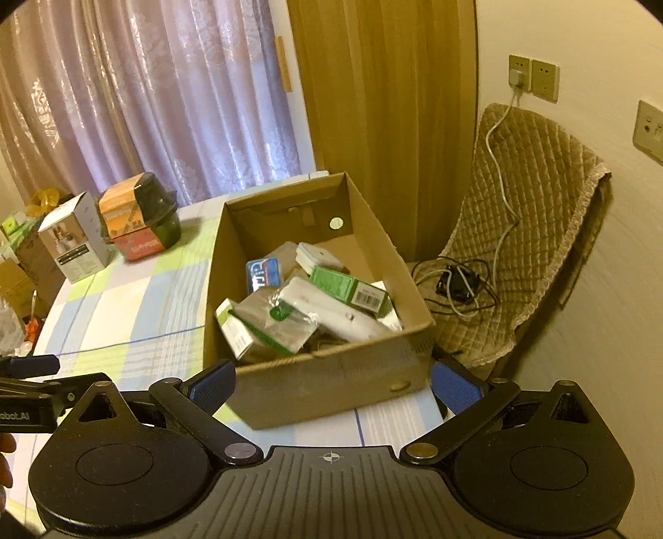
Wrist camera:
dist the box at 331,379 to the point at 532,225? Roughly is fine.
23 inches
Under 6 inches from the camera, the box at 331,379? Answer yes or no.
No
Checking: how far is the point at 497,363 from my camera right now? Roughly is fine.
31 inches
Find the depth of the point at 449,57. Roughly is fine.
24 inches
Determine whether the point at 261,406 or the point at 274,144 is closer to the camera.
The point at 261,406
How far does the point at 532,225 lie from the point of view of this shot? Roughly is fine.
23 inches
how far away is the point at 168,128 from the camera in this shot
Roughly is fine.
51 inches
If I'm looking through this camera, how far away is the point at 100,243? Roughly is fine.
25 inches
